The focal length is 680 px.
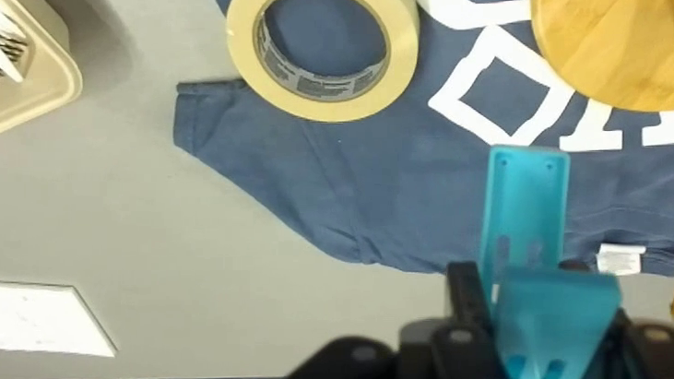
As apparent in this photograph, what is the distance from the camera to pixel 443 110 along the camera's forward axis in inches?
17.94

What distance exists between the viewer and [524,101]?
43.8 cm

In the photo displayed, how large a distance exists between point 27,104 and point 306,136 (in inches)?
7.27

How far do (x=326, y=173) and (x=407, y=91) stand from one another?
0.336ft

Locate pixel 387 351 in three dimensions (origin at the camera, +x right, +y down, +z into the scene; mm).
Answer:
(9, 29, 120)

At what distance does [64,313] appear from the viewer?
75.5cm

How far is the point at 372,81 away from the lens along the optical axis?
16.71 inches

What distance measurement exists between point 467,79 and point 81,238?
40.2 cm

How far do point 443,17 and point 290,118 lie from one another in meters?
0.13

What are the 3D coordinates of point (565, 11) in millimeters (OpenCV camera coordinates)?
(127, -99, 371)

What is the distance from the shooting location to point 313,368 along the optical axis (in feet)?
0.38

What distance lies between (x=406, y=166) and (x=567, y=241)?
5.74 inches

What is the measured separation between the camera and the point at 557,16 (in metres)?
0.37

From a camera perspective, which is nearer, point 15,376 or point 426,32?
point 426,32

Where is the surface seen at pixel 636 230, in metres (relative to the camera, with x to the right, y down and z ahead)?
(0.229, 0.031, 0.500)

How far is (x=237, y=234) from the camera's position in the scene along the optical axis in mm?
609

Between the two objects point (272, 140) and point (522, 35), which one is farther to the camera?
point (272, 140)

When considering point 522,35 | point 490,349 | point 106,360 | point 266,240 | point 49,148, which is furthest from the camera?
point 106,360

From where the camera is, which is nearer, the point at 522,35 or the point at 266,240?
the point at 522,35

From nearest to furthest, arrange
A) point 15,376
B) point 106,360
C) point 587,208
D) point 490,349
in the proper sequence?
point 490,349, point 587,208, point 106,360, point 15,376

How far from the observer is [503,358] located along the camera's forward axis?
5.50 inches

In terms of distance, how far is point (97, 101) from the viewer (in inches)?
20.24

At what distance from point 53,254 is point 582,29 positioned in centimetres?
53.1
